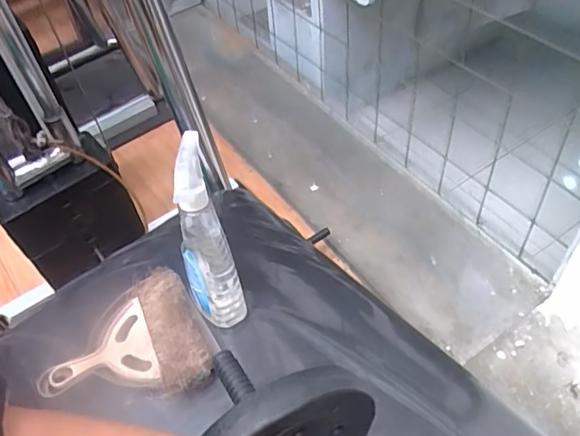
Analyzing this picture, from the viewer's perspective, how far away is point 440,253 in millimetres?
1399

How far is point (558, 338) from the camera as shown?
1.18 metres

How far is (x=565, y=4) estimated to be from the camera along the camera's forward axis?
1689 millimetres

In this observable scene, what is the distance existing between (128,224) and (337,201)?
760 millimetres

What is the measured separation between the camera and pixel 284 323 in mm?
653

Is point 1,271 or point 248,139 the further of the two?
point 248,139

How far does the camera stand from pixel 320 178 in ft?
5.26

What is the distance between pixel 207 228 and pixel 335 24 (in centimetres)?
137.6

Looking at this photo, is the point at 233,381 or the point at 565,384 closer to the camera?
the point at 233,381

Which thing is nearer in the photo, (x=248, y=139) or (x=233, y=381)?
(x=233, y=381)

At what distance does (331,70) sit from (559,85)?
1.05 meters

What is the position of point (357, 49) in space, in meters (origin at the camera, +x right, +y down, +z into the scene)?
(0.244, -0.613, 1.938)

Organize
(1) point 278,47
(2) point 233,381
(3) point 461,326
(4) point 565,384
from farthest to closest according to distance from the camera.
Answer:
(1) point 278,47
(3) point 461,326
(4) point 565,384
(2) point 233,381

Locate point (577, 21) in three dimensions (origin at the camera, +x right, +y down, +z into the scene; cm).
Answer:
(93.3, -63.9, 173.9)

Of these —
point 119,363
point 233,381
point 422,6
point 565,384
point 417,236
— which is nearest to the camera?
point 233,381

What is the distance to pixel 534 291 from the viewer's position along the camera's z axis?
1321mm

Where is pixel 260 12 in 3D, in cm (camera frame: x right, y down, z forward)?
(-13.3, -92.2, 238.5)

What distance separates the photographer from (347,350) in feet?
2.05

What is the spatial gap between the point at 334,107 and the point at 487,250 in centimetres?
74.9

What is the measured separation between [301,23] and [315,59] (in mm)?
157

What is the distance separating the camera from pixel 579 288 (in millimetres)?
1184

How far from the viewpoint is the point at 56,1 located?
2560mm

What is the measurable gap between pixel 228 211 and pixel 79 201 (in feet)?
0.97
